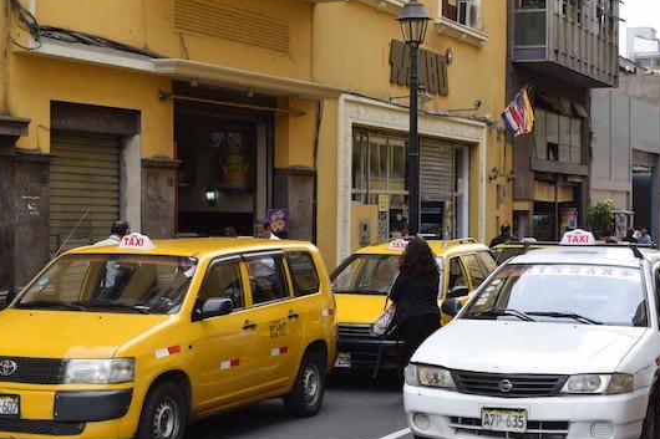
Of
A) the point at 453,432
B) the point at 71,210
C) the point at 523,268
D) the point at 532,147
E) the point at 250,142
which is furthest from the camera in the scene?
the point at 532,147

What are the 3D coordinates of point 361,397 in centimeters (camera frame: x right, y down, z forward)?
(35, 195, 1260)

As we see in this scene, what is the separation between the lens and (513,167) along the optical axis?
3046 centimetres

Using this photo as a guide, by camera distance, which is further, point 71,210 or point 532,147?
point 532,147

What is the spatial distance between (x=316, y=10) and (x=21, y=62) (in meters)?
7.67

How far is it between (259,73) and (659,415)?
36.9ft

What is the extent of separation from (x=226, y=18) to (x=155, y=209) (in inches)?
140

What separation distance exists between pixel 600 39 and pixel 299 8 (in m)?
15.9

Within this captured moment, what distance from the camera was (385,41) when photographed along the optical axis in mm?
23855

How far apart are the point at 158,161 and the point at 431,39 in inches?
404

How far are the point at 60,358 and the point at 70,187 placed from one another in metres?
8.10

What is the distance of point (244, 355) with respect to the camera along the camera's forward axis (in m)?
10.00

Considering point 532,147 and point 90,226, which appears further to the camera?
point 532,147

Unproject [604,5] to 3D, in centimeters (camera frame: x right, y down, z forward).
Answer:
(828, -646, 3464)

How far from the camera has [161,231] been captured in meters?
17.4

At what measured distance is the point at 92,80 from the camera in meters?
16.1

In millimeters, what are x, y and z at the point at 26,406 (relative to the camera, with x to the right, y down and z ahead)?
(-2203, 1359, 8439)

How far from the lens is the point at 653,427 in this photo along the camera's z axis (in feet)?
28.6

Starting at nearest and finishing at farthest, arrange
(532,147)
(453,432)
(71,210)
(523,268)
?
(453,432) → (523,268) → (71,210) → (532,147)

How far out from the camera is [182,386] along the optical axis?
30.1 feet

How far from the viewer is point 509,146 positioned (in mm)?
30224

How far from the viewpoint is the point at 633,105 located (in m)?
43.2

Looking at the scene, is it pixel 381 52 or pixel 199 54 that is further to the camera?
pixel 381 52
